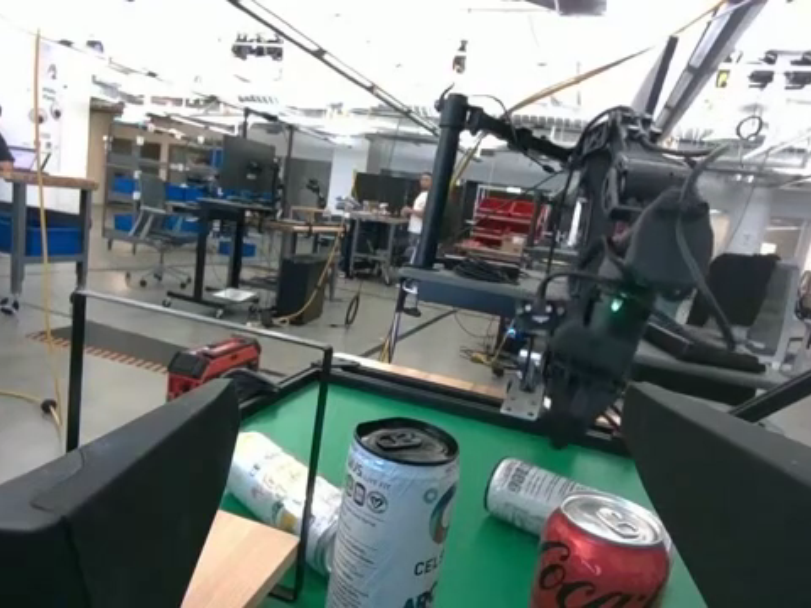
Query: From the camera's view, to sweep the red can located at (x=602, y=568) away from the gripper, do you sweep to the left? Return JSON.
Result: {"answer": "no"}
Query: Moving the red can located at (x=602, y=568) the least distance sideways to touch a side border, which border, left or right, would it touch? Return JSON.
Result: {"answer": "right"}
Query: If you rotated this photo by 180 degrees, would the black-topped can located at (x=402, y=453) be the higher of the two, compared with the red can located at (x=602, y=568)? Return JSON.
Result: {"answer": "no"}
